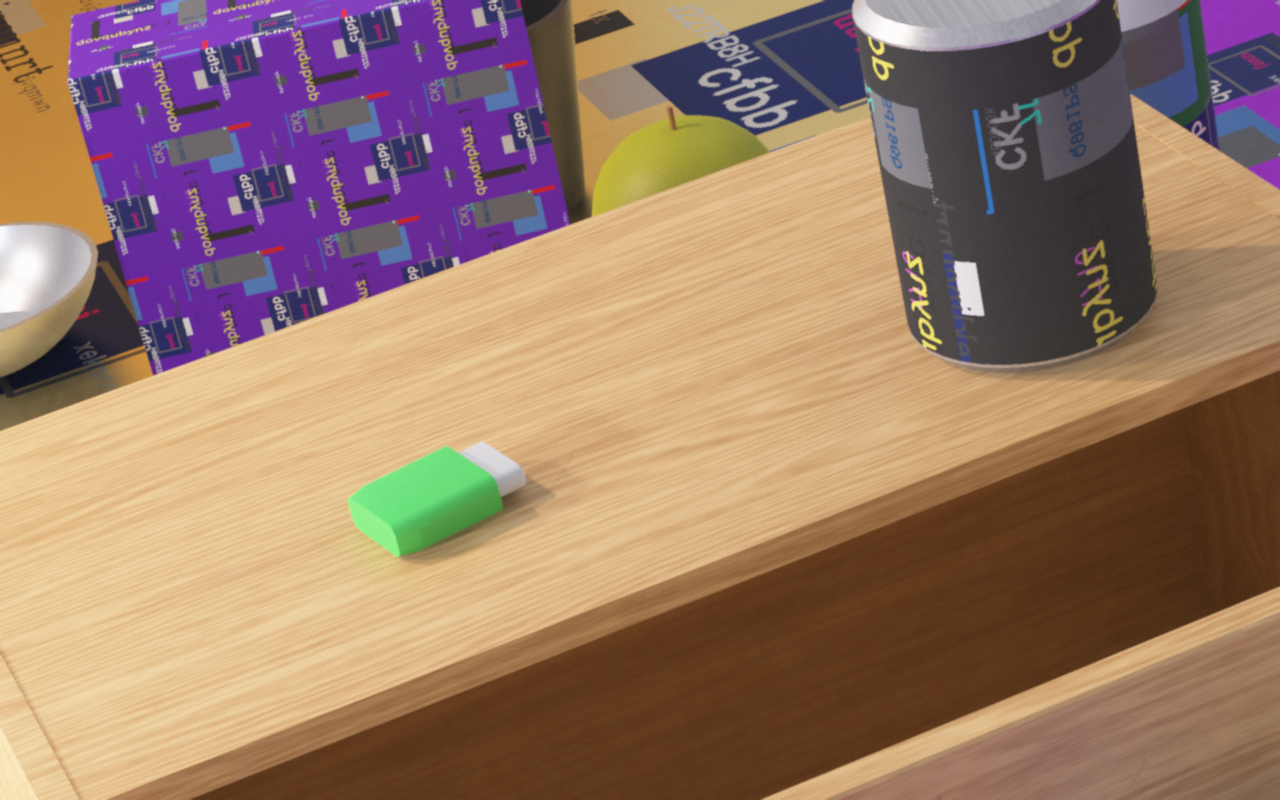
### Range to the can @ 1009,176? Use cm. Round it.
105

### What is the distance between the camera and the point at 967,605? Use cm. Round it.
122

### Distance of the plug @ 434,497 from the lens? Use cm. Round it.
106

